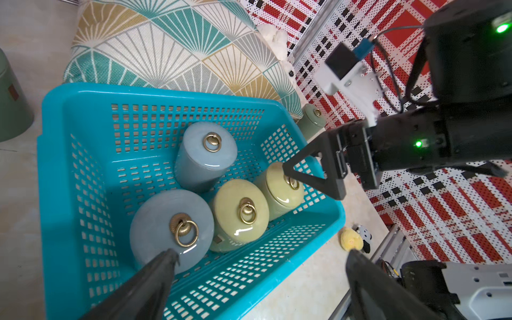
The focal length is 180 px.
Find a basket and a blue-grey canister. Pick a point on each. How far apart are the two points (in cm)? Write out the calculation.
Basket: pixel (109, 140), depth ≈ 23.8 cm
Blue-grey canister: pixel (207, 154), depth ≈ 24.5 cm
Gap in the image plane ≈ 13.0 cm
Depth gap = 24.5 − 23.8 = 0.7 cm
Straight-line distance = √(gap in the image plane² + depth gap²) = √(13.0² + 0.7²) = 13.0 cm
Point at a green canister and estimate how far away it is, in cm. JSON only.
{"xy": [312, 122], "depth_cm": 48.6}
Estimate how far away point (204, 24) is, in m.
0.28
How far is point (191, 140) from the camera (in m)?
0.24
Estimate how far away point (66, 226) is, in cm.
13.4
